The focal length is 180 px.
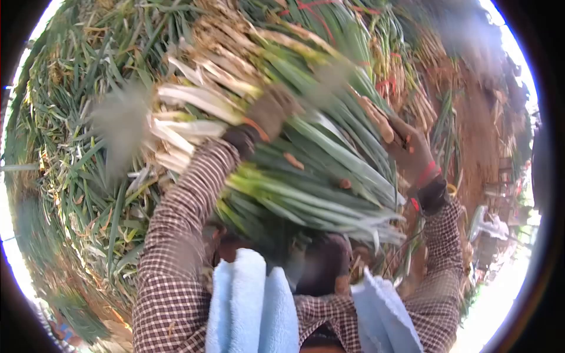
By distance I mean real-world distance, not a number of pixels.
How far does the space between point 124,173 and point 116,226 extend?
21.0cm

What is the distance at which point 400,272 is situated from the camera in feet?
2.32

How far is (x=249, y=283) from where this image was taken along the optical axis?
0.605ft

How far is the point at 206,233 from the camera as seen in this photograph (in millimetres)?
659

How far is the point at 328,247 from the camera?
333 mm

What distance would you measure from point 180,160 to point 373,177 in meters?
0.51

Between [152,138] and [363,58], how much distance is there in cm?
66.5

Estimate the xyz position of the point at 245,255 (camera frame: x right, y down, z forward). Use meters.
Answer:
(-0.037, 0.125, 0.242)

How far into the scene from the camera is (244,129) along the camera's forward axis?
13.37 inches

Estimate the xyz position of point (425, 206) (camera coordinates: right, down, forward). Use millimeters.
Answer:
(314, 75, 260)

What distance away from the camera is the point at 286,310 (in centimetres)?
16.0

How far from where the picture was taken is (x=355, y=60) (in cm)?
42.4

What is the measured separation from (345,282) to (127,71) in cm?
97.4

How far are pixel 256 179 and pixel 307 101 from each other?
9.87 inches

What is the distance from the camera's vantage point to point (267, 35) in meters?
0.41

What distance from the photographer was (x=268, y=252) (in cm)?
48.6

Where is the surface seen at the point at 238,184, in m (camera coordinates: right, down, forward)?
(-0.074, 0.034, 0.403)

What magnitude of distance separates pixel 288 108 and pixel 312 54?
0.786 ft
